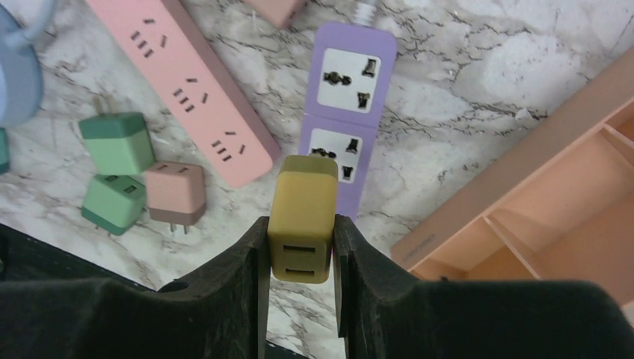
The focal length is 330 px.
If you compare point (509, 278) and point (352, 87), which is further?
point (509, 278)

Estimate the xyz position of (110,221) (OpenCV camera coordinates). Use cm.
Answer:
(-18.1, 3.4, 27.8)

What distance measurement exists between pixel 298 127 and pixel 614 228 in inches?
8.33

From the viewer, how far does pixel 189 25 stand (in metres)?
0.21

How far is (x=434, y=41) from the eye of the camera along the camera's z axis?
206mm

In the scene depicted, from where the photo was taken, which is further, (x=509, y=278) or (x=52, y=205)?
(x=52, y=205)

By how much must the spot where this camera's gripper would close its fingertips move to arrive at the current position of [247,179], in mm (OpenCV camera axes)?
(-46, -20, 90)

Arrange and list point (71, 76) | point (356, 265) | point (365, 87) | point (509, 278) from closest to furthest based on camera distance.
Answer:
point (356, 265)
point (365, 87)
point (509, 278)
point (71, 76)

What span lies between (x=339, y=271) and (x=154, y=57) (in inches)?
7.70

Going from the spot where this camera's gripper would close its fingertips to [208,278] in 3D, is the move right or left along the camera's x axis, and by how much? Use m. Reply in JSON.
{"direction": "left", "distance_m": 0.019}

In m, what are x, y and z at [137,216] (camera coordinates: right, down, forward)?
(-0.165, 0.031, 0.291)

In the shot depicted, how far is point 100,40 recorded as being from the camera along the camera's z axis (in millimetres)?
240

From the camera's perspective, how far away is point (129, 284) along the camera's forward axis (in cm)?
34.8

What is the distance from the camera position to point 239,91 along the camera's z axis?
0.23 metres

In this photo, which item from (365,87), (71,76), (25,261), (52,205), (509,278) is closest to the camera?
(365,87)

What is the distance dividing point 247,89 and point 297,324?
0.24m

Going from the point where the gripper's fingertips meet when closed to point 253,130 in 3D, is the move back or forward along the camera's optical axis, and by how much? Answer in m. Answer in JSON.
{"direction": "forward", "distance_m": 0.075}

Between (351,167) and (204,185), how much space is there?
13.5 cm

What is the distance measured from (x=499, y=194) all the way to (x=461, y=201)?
3.2cm

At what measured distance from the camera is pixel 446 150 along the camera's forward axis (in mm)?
234

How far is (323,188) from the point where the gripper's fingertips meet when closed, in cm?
2.2

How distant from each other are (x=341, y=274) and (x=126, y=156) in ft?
0.75

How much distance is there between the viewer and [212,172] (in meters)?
0.27

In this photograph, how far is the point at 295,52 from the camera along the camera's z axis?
0.728ft

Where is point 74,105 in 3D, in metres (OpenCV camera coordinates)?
(-0.204, -0.064, 0.266)

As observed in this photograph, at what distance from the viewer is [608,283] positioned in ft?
0.57

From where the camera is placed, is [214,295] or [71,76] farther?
[71,76]
